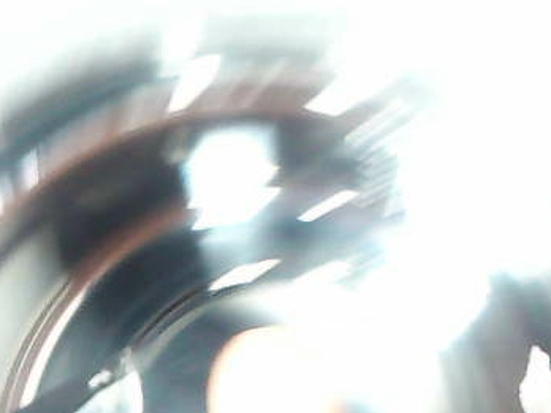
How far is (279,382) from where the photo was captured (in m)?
0.306

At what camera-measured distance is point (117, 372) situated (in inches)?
11.78

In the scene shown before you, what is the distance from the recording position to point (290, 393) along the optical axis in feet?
0.996

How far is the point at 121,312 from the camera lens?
0.994 ft

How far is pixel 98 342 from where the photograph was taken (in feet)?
0.980

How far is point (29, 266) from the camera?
10.83 inches

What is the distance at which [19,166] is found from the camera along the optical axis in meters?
0.256
